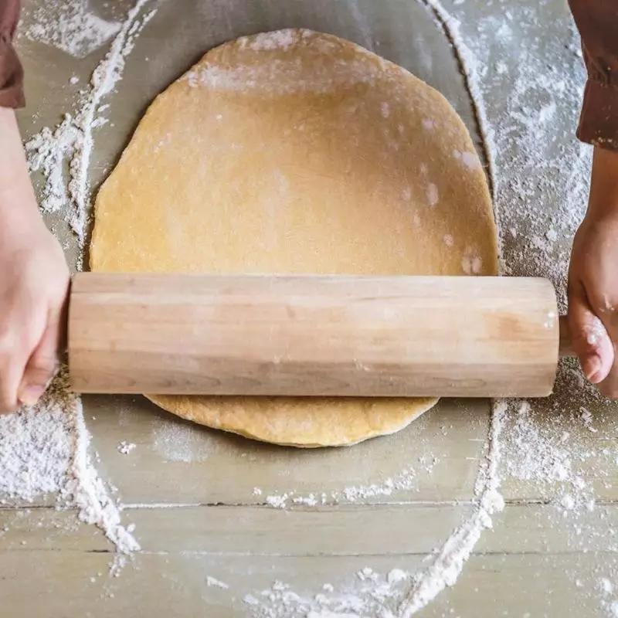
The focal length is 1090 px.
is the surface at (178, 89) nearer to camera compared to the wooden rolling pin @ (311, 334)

no

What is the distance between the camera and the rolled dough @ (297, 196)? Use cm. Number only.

62.3

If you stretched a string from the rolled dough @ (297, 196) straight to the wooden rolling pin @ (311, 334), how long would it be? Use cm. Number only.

11.0

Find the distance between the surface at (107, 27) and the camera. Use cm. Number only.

68.6

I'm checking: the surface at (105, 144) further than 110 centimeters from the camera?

no

